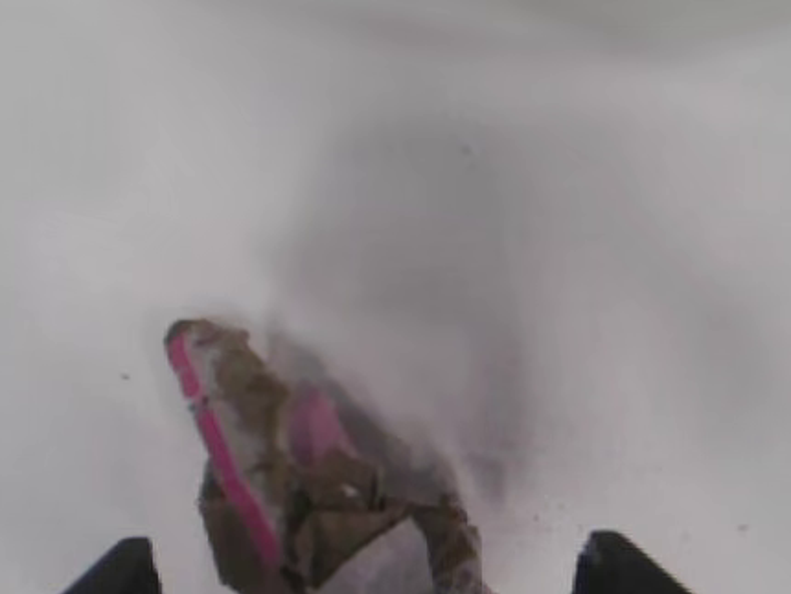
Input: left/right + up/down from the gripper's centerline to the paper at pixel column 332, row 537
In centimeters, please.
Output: Left: 0.4 centimetres, then up: 0.5 centimetres.
